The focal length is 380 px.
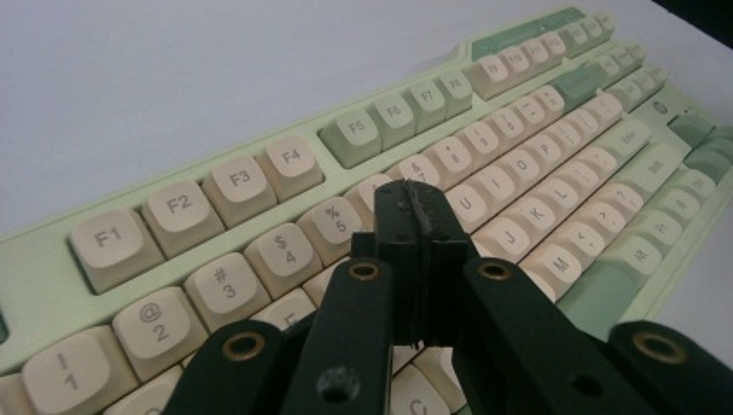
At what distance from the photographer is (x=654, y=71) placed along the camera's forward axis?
22.8cm

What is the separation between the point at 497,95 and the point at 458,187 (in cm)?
7.0

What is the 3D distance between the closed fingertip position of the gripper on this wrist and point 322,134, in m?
0.051

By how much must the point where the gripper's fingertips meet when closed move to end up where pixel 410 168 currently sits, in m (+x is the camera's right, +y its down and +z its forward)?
(0.006, -0.016, 0.026)

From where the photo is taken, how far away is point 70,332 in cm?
9.2

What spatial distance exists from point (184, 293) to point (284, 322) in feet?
0.094

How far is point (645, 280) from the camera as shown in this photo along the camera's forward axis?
0.485 ft

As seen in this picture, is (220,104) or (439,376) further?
(220,104)

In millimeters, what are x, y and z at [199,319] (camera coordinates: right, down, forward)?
(-44, 29, 99)

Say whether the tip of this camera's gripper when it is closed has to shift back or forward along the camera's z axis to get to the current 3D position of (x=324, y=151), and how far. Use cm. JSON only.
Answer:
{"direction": "forward", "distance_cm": 2.9}

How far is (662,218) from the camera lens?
0.531ft

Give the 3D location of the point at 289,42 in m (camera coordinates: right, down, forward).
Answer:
(-0.045, -0.097, 0.219)

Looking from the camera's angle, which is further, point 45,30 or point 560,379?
point 45,30

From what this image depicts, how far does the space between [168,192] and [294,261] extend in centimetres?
4.1

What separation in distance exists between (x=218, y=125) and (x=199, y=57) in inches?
1.92

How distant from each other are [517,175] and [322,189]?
8.1 centimetres

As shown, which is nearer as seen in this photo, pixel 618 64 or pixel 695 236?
pixel 695 236

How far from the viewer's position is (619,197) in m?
0.162

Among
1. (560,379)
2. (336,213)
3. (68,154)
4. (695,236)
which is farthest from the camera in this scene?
(695,236)

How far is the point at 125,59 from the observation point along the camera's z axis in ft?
0.601

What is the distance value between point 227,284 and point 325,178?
51 millimetres

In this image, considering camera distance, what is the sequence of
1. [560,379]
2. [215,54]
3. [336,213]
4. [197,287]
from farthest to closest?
[215,54], [336,213], [197,287], [560,379]

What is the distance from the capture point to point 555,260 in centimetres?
13.7

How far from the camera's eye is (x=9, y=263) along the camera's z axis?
0.096m

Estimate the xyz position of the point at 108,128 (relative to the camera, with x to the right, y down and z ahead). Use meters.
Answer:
(-0.111, -0.034, 0.160)

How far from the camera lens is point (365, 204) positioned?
0.411 ft

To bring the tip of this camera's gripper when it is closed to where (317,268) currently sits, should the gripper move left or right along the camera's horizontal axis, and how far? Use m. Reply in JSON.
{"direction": "left", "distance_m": 0.025}
